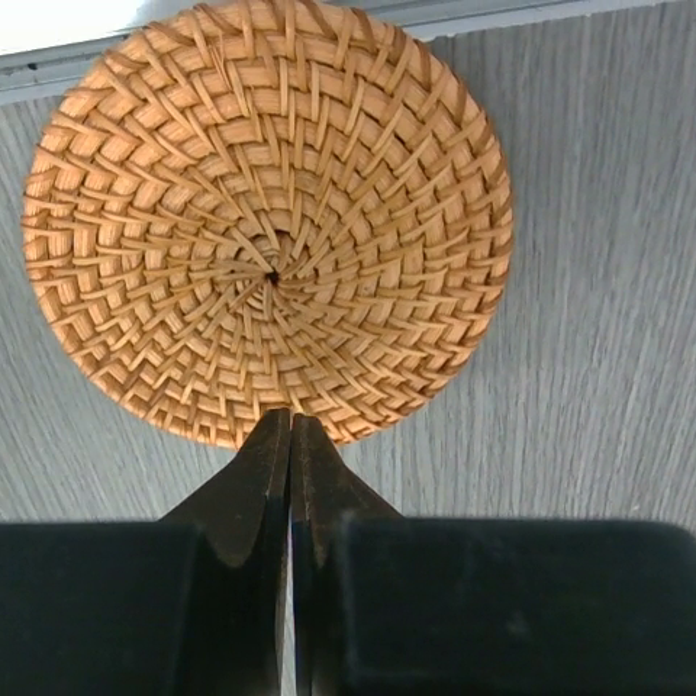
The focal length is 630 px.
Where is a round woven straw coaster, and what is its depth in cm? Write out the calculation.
Location: (266, 221)
Edge pixels: (24, 231), (511, 213)
Size in the image = sqrt((511 - 24)^2 + (231 - 213)^2) = 487 px
Real size: about 10.3 cm
Distance = focal length * real size / size in the image = 630 * 10.3 / 487 = 13.3 cm
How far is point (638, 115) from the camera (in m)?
0.13
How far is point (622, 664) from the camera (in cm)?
3.0
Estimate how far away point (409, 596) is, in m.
0.03
